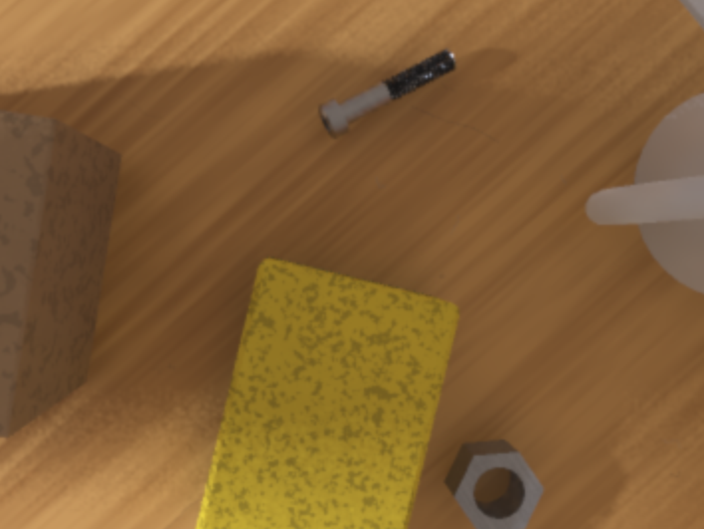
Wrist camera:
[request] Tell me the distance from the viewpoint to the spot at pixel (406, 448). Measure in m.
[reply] 0.195 m
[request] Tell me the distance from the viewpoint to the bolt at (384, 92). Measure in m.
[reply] 0.210 m
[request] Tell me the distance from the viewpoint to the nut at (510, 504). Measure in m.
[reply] 0.222 m
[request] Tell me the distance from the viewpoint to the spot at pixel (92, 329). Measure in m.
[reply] 0.208 m
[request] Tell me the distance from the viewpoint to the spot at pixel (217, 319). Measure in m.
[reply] 0.217 m
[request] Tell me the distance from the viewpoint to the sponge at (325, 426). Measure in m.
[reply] 0.192 m
